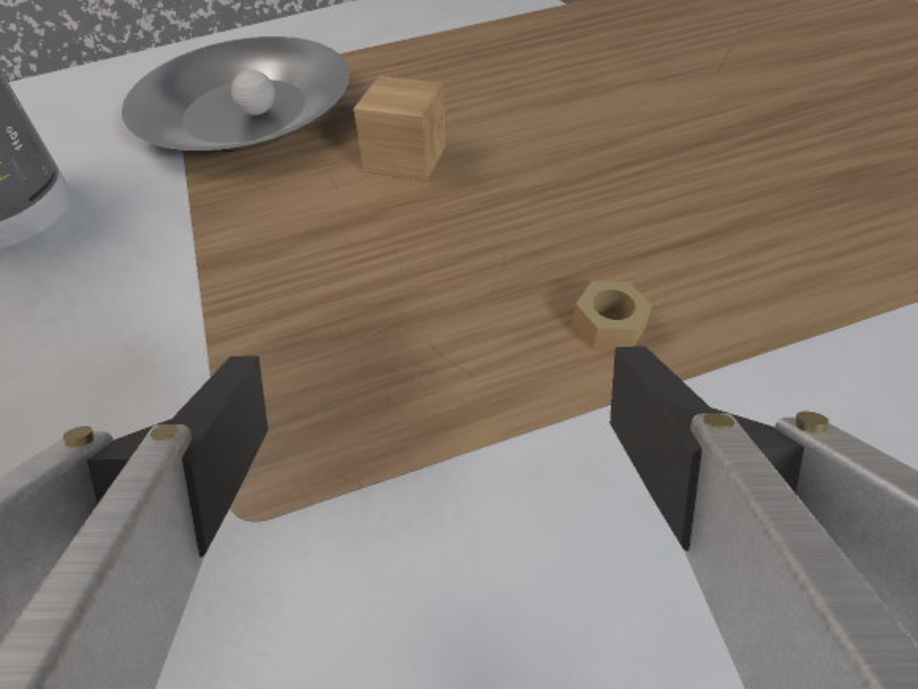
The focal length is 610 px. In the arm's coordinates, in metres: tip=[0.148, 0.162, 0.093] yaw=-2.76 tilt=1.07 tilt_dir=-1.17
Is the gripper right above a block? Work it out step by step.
Block: pixel (401, 127)
Going straight down, the gripper lands at: (446, 528)
Error right in the image ≈ -0.015 m
Error up in the image ≈ 0.194 m
Image right, in the arm's axes = (cos(yaw), sin(yaw)) = (cos(-2.76), sin(-2.76)) = (-0.928, -0.372)
Image up, in the arm's axes = (-sin(yaw), cos(yaw)) = (0.372, -0.928)
Move = error right · image right + error up · image up = -0.015 · (-0.928, -0.372) + 0.194 · (0.372, -0.928) = (0.086, -0.174) m
New position = tip + move = (0.148, 0.162) + (0.086, -0.174) = (0.234, -0.012) m
Length of the move = √(0.086² + (-0.174)²) = 0.194 m
Lined up (within 0.02 m)? 0.194 ≥ 0.02, so no
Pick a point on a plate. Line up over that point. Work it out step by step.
Plate: pixel (204, 103)
Going straight down, the gripper lands at: (446, 528)
Error right in the image ≈ -0.147 m
Error up in the image ≈ 0.285 m
Image right, in the arm's axes = (cos(yaw), sin(yaw)) = (cos(-2.76), sin(-2.76)) = (-0.928, -0.372)
Image up, in the arm's axes = (-sin(yaw), cos(yaw)) = (0.372, -0.928)
Move = error right · image right + error up · image up = -0.147 · (-0.928, -0.372) + 0.285 · (0.372, -0.928) = (0.242, -0.210) m
New position = tip + move = (0.148, 0.162) + (0.242, -0.210) = (0.390, -0.048) m
Length of the move = √(0.242² + (-0.210)²) = 0.320 m
Lined up before moving (within 0.02 m)? 0.320 ≥ 0.02, so no
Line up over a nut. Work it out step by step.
Nut: pixel (613, 303)
Going straight down, the gripper lands at: (446, 528)
Error right in the image ≈ 0.073 m
Error up in the image ≈ 0.091 m
Image right, in the arm's axes = (cos(yaw), sin(yaw)) = (cos(-2.76), sin(-2.76)) = (-0.928, -0.372)
Image up, in the arm's axes = (-sin(yaw), cos(yaw)) = (0.372, -0.928)
Move = error right · image right + error up · image up = 0.073 · (-0.928, -0.372) + 0.091 · (0.372, -0.928) = (-0.034, -0.112) m
New position = tip + move = (0.148, 0.162) + (-0.034, -0.112) = (0.114, 0.050) m
Length of the move = √((-0.034)² + (-0.112)²) = 0.117 m
Lined up before moving (within 0.02 m)? 0.117 ≥ 0.02, so no
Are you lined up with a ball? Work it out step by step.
Ball: pixel (252, 92)
Going straight down, the gripper lands at: (446, 528)
Error right in the image ≈ -0.106 m
Error up in the image ≈ 0.259 m
Image right, in the arm's axes = (cos(yaw), sin(yaw)) = (cos(-2.76), sin(-2.76)) = (-0.928, -0.372)
Image up, in the arm's axes = (-sin(yaw), cos(yaw)) = (0.372, -0.928)
Move = error right · image right + error up · image up = -0.106 · (-0.928, -0.372) + 0.259 · (0.372, -0.928) = (0.195, -0.201) m
New position = tip + move = (0.148, 0.162) + (0.195, -0.201) = (0.343, -0.039) m
Length of the move = √(0.195² + (-0.201)²) = 0.280 m
Lined up (within 0.02 m)? 0.280 ≥ 0.02, so no
